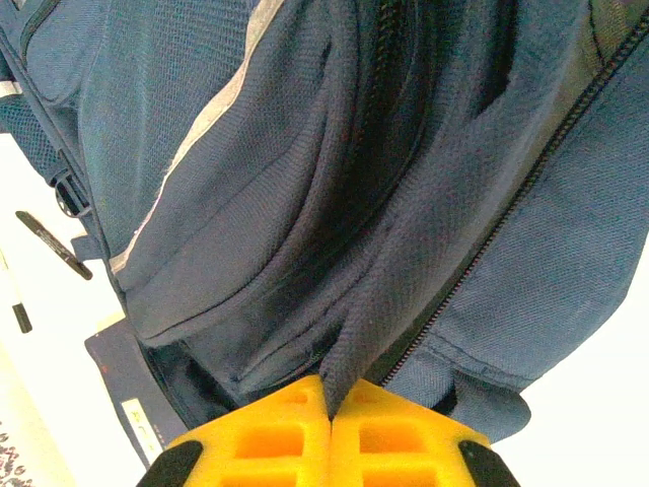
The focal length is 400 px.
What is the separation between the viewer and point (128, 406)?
0.415 m

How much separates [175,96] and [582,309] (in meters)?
0.153

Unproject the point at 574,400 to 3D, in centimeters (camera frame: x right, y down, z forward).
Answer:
(11.5, 7.0, 18.2)

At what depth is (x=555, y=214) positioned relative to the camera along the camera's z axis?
12.5cm

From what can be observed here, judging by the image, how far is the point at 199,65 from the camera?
0.417ft

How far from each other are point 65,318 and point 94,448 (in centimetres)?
20.9

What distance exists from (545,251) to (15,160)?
513 mm

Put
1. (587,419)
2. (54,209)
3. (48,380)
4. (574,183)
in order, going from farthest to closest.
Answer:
(48,380) > (54,209) > (587,419) > (574,183)

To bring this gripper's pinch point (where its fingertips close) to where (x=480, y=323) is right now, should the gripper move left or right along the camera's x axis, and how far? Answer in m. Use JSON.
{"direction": "right", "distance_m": 0.052}

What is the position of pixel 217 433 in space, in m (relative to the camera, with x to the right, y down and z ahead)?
(-0.018, 0.031, 0.066)

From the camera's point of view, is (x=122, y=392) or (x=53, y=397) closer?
(x=122, y=392)

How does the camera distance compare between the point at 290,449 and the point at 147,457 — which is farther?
the point at 147,457

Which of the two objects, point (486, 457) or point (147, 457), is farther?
point (147, 457)

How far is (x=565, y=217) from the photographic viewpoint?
124 millimetres

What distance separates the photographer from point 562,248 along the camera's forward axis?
125 millimetres

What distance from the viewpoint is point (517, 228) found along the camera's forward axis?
12.7 cm

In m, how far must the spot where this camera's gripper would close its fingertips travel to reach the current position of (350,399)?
0.016

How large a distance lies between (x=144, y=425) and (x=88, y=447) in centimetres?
22.9

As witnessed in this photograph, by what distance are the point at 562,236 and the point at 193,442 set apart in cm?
11.9

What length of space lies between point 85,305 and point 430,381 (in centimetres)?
41.9

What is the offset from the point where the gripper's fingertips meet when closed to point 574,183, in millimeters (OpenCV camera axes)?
(76, -55, 28)

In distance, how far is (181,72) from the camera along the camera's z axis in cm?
13.3

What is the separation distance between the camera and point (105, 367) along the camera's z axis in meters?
0.415

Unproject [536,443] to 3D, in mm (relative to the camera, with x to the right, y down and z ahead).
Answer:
(106, 98, 197)

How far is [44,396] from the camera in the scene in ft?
1.998

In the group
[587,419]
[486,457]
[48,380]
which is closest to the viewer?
[486,457]

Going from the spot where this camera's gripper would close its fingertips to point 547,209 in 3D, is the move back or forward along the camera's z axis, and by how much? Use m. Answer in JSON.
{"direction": "forward", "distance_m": 0.031}
